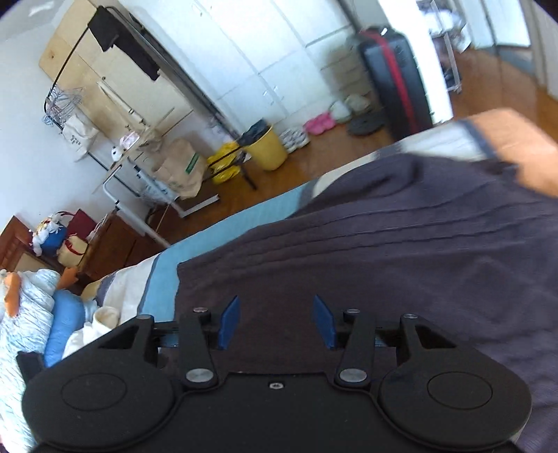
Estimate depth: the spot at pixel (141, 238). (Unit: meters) Roughly 1.5 metres.
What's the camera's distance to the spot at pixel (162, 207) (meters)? Roughly 1.8 metres.
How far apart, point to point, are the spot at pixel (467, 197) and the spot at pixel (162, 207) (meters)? Roughly 1.9 metres.
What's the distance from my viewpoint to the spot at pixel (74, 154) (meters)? Roughly 1.4 metres.
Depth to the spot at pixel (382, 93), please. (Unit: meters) Roughly 0.8 metres.
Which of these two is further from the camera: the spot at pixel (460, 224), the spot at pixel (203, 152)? The spot at pixel (203, 152).
